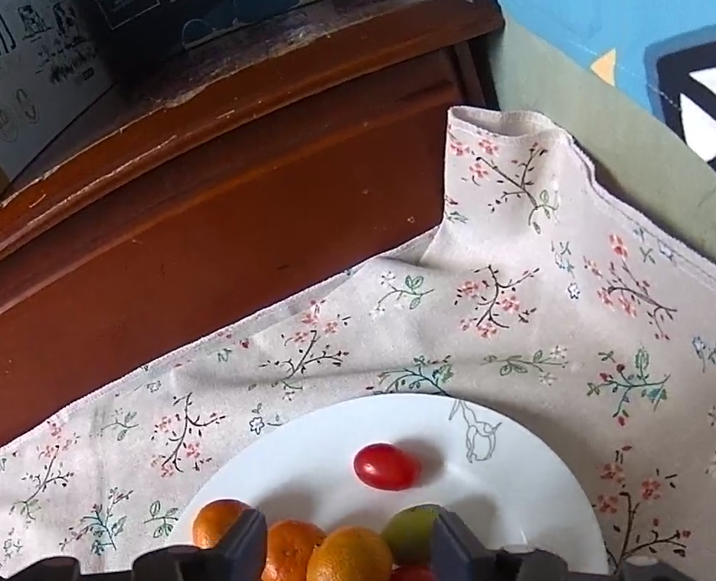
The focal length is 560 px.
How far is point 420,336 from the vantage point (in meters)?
0.33

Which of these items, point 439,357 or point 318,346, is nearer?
point 439,357

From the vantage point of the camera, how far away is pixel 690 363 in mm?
212

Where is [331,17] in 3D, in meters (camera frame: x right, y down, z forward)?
(-0.015, -0.167, 0.319)

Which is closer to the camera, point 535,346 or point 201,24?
point 535,346

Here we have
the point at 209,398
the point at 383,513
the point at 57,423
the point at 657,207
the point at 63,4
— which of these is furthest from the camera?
the point at 63,4

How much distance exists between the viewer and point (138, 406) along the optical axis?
0.35 m

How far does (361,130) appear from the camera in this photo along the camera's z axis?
1.067ft

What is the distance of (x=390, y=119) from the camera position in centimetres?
32.7

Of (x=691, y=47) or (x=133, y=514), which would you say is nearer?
(x=691, y=47)

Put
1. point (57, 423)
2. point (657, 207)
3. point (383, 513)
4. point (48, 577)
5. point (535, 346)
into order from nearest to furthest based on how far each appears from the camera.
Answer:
point (48, 577) → point (657, 207) → point (383, 513) → point (535, 346) → point (57, 423)

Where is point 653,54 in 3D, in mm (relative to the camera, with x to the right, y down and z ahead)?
(103, -88, 171)

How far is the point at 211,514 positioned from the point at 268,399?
9.0cm

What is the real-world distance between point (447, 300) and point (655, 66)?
18.9 cm

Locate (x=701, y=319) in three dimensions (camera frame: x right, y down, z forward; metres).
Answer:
(0.133, 0.006, 0.192)

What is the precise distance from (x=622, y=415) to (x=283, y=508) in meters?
0.17

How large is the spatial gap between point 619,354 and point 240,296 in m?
0.23

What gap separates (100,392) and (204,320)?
0.10m

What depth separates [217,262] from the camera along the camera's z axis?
351 millimetres

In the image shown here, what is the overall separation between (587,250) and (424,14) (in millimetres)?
150

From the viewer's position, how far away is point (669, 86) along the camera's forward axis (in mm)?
170

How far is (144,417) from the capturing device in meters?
0.34

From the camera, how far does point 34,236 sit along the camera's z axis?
0.957ft
